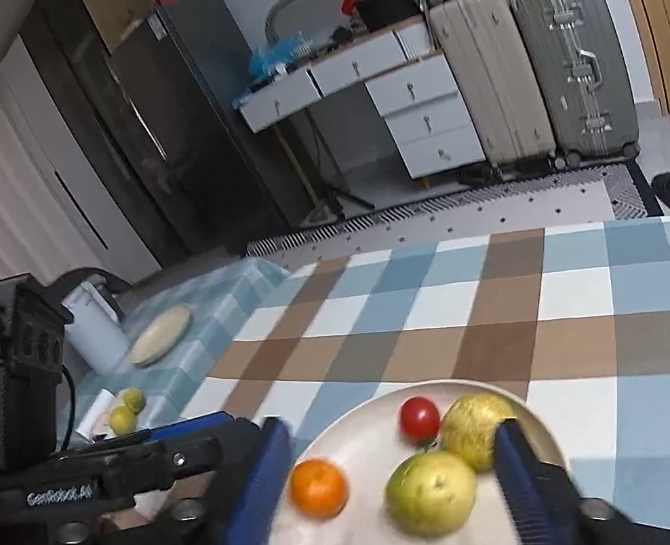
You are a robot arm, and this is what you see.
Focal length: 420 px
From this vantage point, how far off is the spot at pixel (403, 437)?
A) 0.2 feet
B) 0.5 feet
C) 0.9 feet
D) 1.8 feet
C) 0.9 feet
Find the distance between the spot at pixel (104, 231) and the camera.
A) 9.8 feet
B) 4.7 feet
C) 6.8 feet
A) 9.8 feet
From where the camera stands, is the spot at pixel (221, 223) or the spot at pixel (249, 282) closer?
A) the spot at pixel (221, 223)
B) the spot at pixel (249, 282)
B) the spot at pixel (249, 282)
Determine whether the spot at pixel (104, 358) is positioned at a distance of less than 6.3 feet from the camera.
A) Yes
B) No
A) Yes
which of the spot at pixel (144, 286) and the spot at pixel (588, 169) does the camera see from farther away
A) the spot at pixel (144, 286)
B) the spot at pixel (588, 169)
A) the spot at pixel (144, 286)
